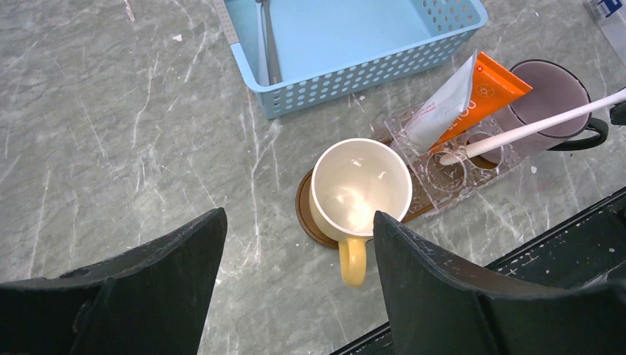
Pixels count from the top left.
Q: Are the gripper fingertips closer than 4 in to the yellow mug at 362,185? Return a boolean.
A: False
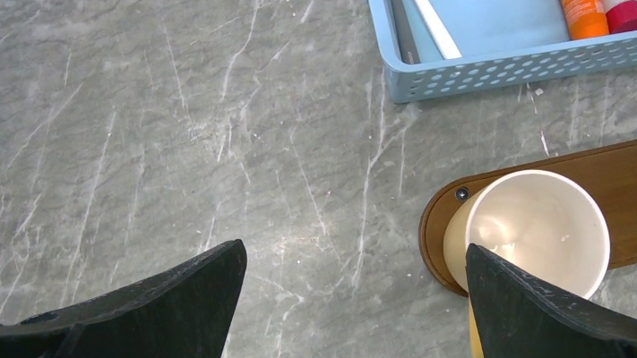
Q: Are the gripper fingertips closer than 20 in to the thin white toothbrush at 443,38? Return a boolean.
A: True
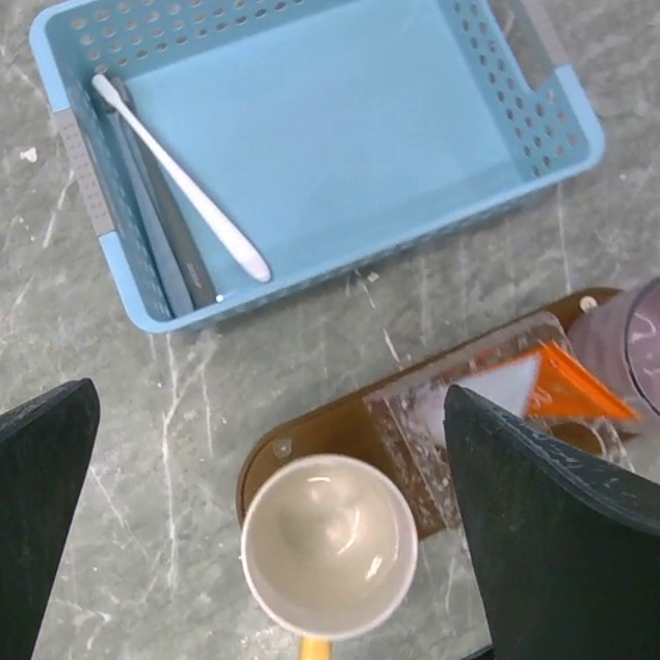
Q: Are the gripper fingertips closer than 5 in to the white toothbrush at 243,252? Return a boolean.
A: False
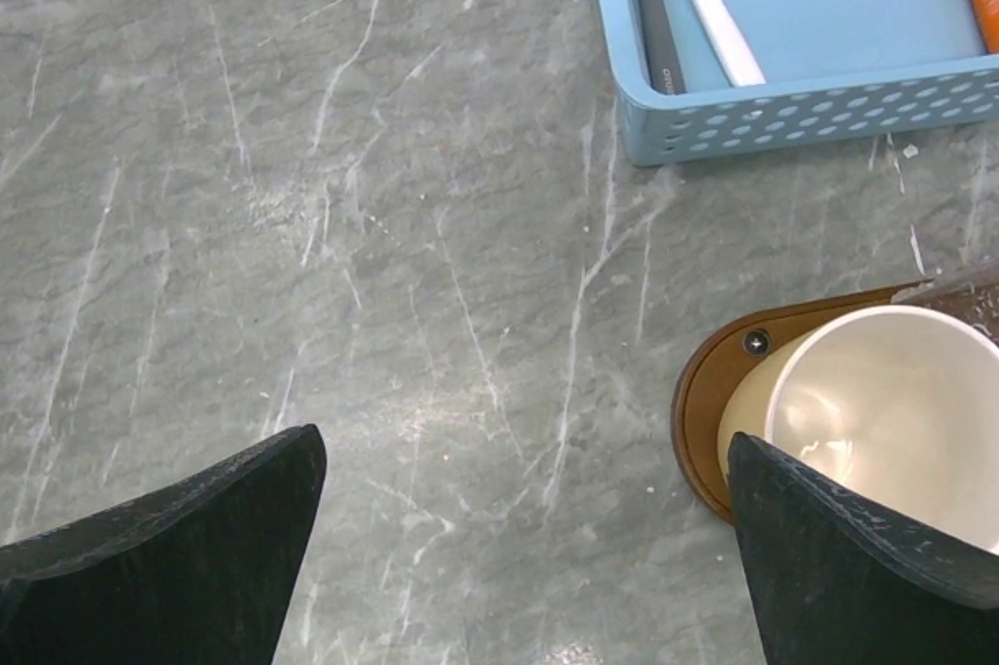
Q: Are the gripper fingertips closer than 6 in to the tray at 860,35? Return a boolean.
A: False
